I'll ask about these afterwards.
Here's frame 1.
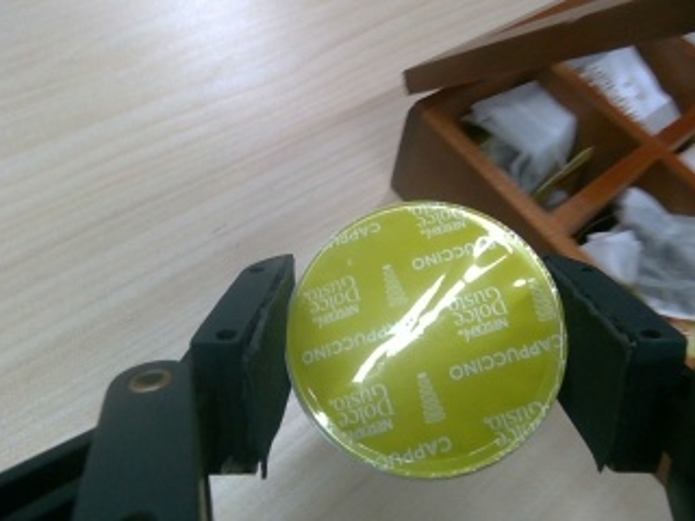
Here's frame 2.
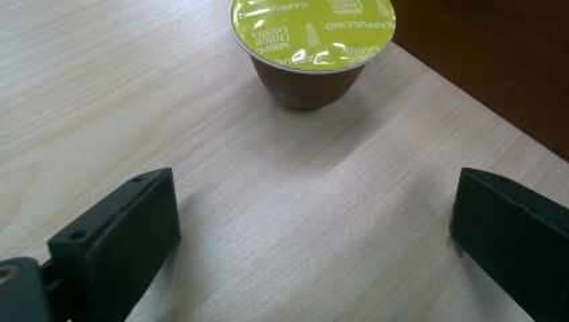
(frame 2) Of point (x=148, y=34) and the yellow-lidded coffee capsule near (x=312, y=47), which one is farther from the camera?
When the yellow-lidded coffee capsule near (x=312, y=47) and point (x=148, y=34) are compared by camera distance, the farther is point (x=148, y=34).

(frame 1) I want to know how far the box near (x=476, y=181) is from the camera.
From where the picture was taken, the box near (x=476, y=181) is about 16.0 cm away.

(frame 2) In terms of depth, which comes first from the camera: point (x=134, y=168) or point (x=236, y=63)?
Of point (x=236, y=63) and point (x=134, y=168), the one nearer the lens is point (x=134, y=168).

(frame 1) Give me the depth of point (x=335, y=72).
The distance between the lens and point (x=335, y=72) is 24.4 cm.

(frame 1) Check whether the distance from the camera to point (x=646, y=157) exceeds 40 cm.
no

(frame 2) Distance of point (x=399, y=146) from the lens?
Point (x=399, y=146) lies at roughly 11.6 cm from the camera.

